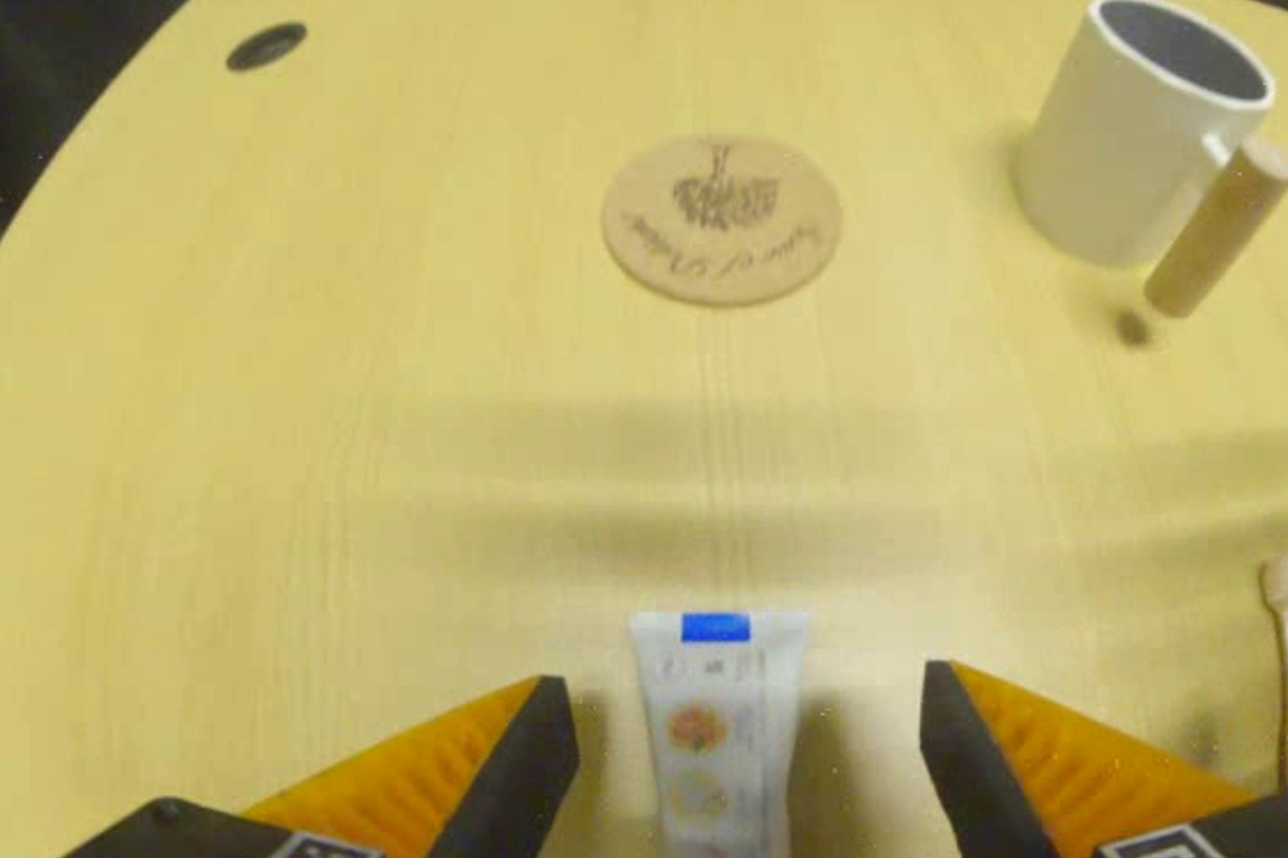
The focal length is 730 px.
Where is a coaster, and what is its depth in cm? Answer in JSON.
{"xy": [723, 205], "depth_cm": 27.5}
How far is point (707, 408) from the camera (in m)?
0.222
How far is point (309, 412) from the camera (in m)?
0.213
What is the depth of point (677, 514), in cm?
20.2
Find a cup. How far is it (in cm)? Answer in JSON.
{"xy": [1153, 113], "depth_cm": 21.4}
